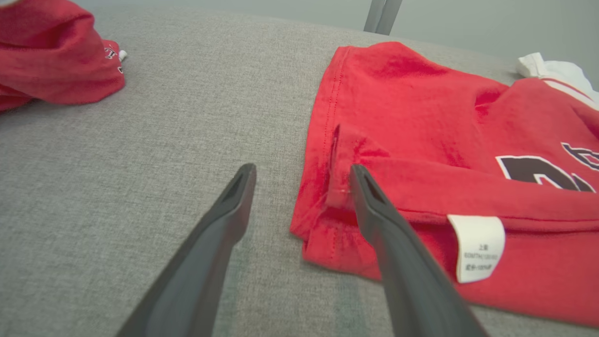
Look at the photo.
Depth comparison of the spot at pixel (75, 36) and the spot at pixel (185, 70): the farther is the spot at pixel (185, 70).
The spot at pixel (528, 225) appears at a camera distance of 12.4cm.
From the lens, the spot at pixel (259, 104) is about 17.9cm away.
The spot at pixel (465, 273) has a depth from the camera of 10.8cm.
